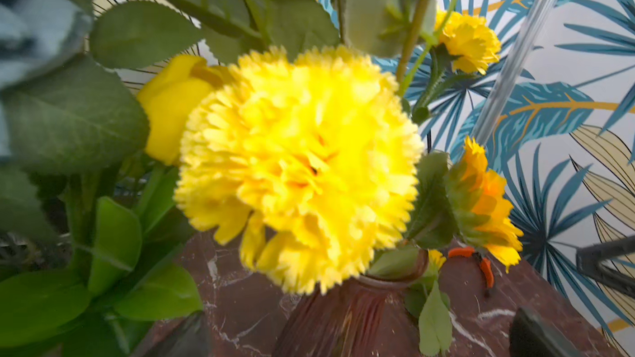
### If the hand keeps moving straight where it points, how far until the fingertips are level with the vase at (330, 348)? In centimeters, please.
I'd say 9.3 centimeters.

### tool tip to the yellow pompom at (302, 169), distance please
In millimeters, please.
The gap is 51 millimeters.

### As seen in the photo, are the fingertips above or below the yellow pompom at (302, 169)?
The fingertips appear below the yellow pompom at (302, 169) in the photo.

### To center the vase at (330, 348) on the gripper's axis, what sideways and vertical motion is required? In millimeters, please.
It's 24 millimeters to the left and 165 millimeters down in the gripper's frame.

